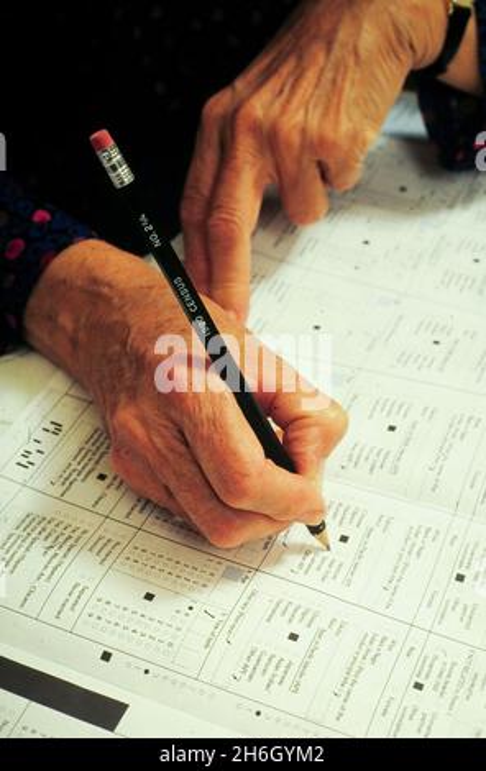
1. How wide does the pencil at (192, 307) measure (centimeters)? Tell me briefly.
The width across the pencil at (192, 307) works out to 0.7 cm.
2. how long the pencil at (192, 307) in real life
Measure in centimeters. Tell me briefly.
The longest visible dimension of the pencil at (192, 307) is 17.3 cm.
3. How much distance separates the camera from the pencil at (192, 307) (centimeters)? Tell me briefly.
The pencil at (192, 307) is at a depth of 47.4 cm.
